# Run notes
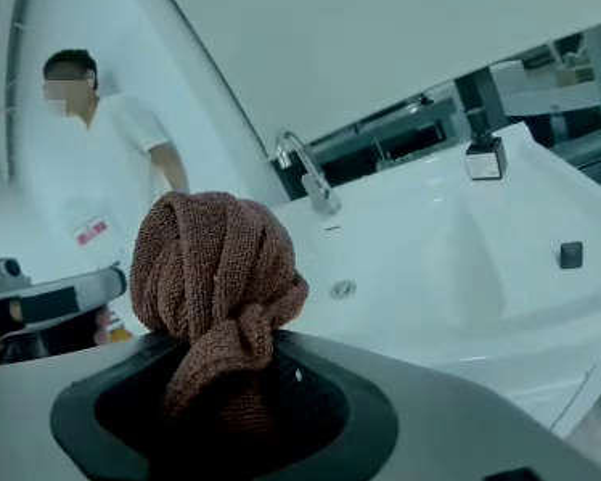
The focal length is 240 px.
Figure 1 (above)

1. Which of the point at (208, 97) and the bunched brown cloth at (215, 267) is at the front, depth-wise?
I'd say the bunched brown cloth at (215, 267).
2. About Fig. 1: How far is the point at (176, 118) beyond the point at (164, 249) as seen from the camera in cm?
The point at (176, 118) is farther by 62.2 centimetres.
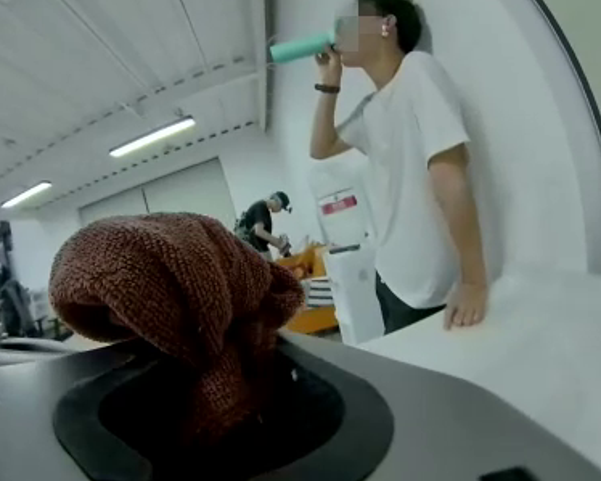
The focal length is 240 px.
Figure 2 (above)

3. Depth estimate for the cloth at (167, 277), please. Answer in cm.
About 6.7 centimetres from the camera.
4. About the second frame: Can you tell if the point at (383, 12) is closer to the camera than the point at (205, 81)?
yes
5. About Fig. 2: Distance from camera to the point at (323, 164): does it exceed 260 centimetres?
no
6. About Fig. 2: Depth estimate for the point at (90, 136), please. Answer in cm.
I'd estimate 204.6 centimetres.
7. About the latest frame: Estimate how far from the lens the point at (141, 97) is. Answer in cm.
Roughly 208.0 centimetres.
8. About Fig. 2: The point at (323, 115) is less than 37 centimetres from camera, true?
no
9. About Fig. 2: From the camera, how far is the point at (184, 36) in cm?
It's roughly 153.0 centimetres from the lens.
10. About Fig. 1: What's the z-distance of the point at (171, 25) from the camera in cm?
Estimated at 58.6 centimetres.
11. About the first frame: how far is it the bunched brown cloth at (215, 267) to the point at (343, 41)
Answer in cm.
Close to 78.9 centimetres.
